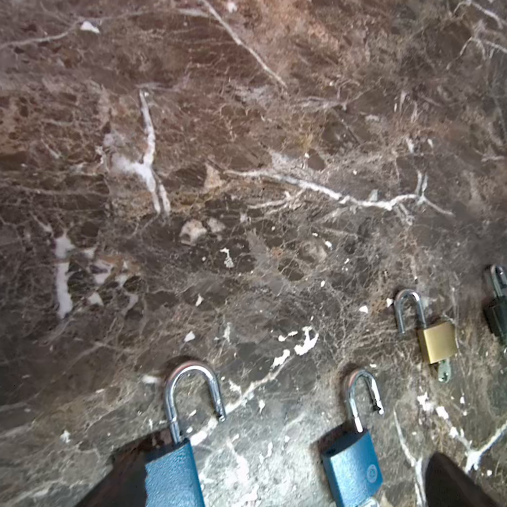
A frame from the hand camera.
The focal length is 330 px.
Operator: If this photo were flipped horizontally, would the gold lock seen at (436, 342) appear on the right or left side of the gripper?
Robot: left
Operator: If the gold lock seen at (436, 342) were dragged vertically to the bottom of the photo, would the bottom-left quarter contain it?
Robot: no
